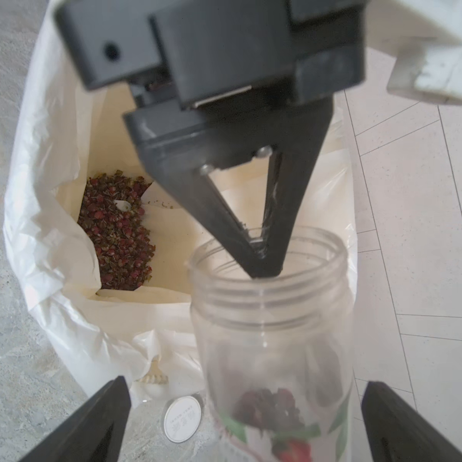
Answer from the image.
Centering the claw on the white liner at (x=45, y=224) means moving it eighty-five millimetres to the left and forty-six millimetres up.
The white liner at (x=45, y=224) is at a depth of one hundred nine millimetres.
